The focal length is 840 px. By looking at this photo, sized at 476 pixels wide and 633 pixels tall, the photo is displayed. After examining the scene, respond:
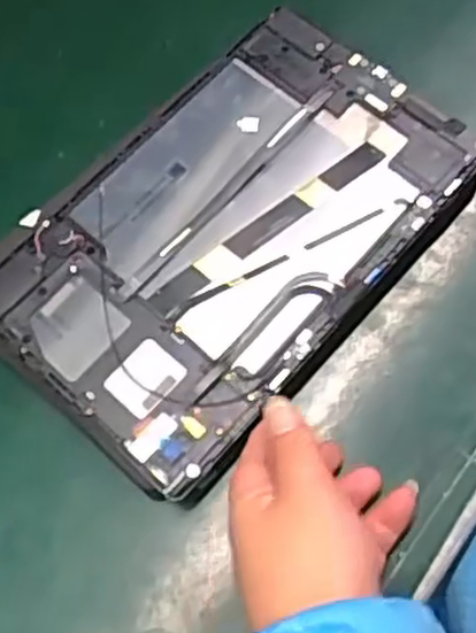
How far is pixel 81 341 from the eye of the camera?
418 millimetres

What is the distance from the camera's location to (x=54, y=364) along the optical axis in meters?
0.414

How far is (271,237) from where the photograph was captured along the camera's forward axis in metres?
0.430

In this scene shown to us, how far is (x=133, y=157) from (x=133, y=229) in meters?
0.042

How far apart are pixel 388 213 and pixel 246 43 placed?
0.427 ft

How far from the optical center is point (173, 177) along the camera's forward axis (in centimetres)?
44.3

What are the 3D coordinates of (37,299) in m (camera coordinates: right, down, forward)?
(-0.101, -0.010, 0.428)

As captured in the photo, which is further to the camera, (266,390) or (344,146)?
(344,146)

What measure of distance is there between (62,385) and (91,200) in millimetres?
100

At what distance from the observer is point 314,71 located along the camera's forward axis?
0.452 metres

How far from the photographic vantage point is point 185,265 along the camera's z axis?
42.6 cm

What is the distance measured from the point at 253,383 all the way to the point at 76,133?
19.4cm

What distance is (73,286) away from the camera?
43.0 centimetres

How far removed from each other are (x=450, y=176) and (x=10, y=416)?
256 mm

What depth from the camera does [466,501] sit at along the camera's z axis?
399 mm

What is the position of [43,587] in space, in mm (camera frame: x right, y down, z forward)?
(-91, 126, 405)

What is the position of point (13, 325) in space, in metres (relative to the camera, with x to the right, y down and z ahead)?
(-0.111, 0.004, 0.421)

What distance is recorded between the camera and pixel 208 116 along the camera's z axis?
1.490ft

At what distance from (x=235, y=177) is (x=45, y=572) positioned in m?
0.215
